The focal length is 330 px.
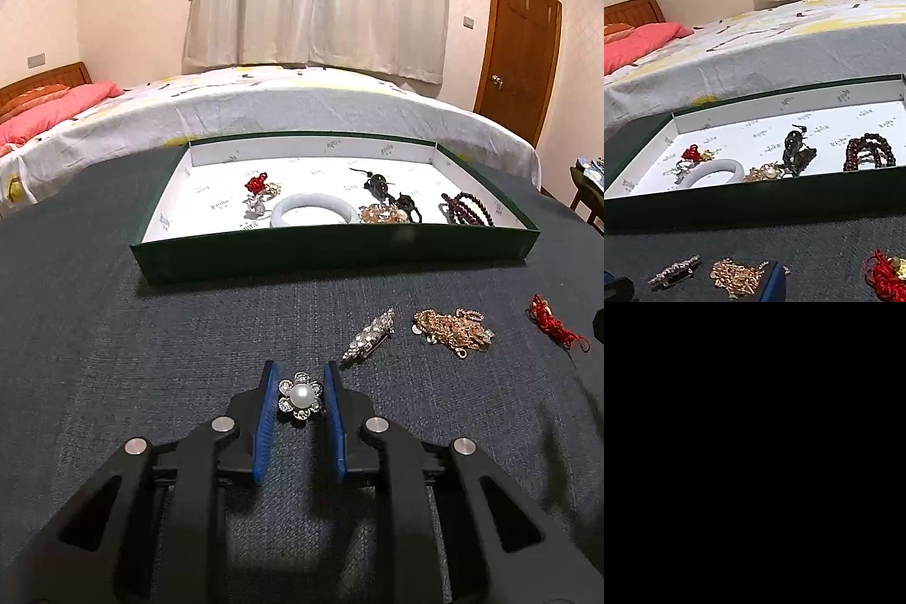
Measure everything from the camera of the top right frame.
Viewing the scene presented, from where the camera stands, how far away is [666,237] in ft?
0.905

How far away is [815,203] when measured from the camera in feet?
0.762

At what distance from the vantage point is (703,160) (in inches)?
14.90

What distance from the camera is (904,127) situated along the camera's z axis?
316mm

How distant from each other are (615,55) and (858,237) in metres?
1.472

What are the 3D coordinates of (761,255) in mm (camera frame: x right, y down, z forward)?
(3, 72, 221)

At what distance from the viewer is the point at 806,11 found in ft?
4.027

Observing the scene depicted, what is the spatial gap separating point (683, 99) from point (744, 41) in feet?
0.660

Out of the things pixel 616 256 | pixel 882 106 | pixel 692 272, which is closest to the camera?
pixel 692 272

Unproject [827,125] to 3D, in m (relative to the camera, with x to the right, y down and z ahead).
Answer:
(0.081, -0.029, 0.366)

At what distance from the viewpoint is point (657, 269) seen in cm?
24.1

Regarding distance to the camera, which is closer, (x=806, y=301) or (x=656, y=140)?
(x=806, y=301)

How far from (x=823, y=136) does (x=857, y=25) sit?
309 mm

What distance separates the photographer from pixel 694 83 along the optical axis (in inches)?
28.19

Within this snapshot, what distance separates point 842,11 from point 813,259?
3.037ft

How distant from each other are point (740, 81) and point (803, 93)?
275 mm

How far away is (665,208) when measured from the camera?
10.86 inches

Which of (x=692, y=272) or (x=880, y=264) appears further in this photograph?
(x=692, y=272)

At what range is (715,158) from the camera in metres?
0.378

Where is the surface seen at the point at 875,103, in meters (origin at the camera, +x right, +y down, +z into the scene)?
(0.145, -0.060, 0.383)

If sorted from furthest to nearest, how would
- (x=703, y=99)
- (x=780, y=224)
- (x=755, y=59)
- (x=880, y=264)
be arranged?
(x=703, y=99) → (x=755, y=59) → (x=780, y=224) → (x=880, y=264)

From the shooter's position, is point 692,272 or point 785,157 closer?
point 692,272

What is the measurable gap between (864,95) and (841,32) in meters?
0.221
